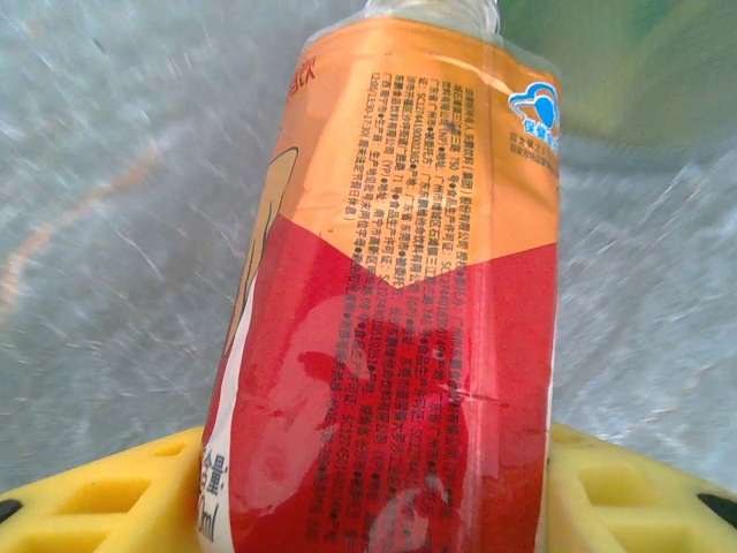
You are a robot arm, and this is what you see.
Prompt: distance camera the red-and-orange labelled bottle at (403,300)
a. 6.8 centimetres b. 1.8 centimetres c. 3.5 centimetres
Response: a. 6.8 centimetres

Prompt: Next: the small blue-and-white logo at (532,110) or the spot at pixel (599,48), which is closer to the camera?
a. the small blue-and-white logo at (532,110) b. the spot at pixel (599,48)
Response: a. the small blue-and-white logo at (532,110)

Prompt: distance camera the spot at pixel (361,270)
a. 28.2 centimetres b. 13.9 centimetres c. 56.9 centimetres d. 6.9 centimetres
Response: d. 6.9 centimetres

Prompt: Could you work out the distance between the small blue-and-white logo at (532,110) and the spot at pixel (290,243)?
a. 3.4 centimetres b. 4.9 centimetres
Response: b. 4.9 centimetres

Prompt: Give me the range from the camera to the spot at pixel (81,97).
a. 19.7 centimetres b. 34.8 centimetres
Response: a. 19.7 centimetres

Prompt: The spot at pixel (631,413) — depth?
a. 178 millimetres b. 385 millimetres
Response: a. 178 millimetres

